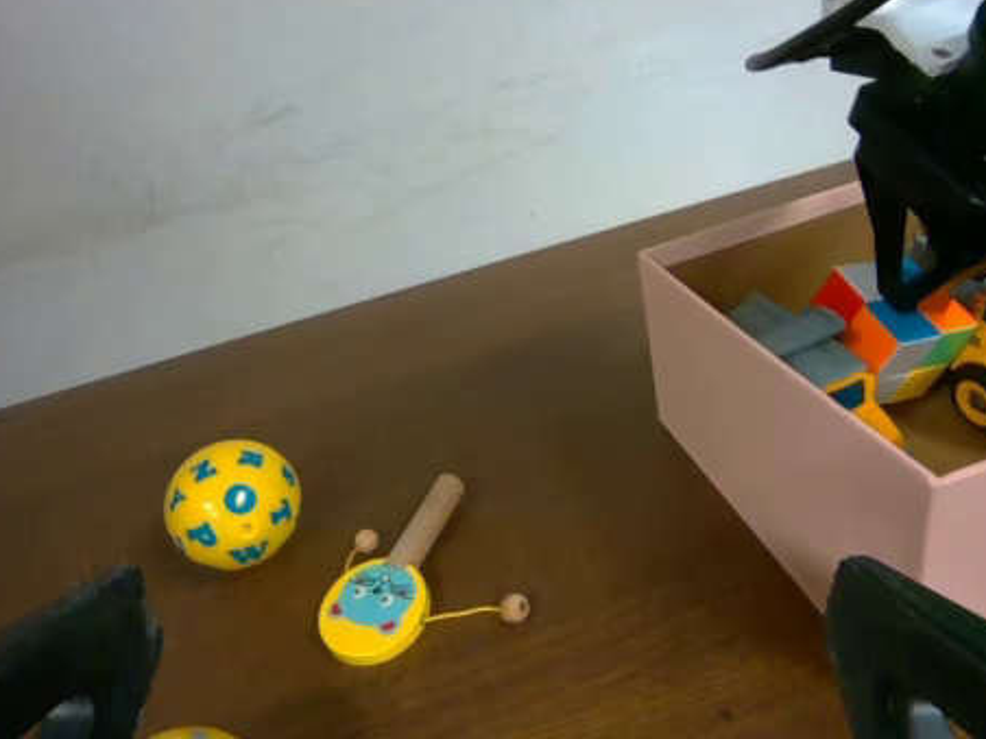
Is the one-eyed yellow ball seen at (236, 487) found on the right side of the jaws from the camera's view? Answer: nope
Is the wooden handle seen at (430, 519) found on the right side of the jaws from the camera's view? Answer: nope
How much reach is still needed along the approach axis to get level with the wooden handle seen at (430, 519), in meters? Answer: 0.204 meters
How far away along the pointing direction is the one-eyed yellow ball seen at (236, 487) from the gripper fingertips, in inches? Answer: 7.8 inches
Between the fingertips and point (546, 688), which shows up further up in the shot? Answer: the fingertips
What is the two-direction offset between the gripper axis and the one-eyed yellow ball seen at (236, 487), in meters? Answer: left 0.122 meters, then down 0.132 meters
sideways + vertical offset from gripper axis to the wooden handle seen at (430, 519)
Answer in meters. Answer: left 0.032 meters, then down 0.155 meters
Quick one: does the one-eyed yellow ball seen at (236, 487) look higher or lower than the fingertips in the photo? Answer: higher
